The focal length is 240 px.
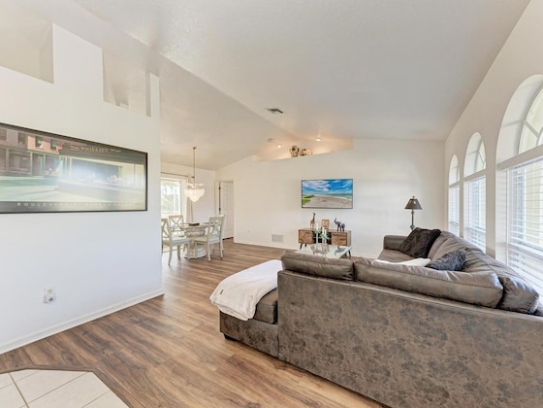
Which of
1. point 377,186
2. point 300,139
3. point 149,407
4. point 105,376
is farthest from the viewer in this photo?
point 300,139

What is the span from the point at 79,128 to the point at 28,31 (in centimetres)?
103

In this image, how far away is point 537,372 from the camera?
113 centimetres

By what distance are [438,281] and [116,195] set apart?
10.8 ft

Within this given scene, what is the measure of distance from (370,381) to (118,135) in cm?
347

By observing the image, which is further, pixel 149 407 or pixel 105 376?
pixel 105 376

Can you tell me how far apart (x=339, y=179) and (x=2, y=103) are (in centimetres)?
549

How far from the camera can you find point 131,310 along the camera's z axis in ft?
9.70

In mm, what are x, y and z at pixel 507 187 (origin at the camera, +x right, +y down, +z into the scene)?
(2127, -144, 2101)

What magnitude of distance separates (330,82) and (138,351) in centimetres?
334

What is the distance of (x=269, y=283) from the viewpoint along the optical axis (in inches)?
86.5

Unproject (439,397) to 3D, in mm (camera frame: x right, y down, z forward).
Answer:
(956, 1096, 1339)

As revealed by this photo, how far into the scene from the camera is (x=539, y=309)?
1227 mm

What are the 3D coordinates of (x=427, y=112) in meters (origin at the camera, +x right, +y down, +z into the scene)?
(2.18, -1.28, 3.30)

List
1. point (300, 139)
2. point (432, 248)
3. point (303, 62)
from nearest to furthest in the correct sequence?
point (303, 62), point (432, 248), point (300, 139)

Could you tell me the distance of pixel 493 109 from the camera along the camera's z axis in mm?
2172

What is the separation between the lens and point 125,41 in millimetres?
2645

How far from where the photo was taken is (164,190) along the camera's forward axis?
715 centimetres

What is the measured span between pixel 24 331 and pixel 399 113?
497cm

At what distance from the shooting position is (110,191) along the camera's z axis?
289 centimetres

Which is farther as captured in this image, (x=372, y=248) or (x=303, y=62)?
(x=372, y=248)

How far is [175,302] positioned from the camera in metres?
3.15

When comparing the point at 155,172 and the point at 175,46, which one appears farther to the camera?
the point at 155,172
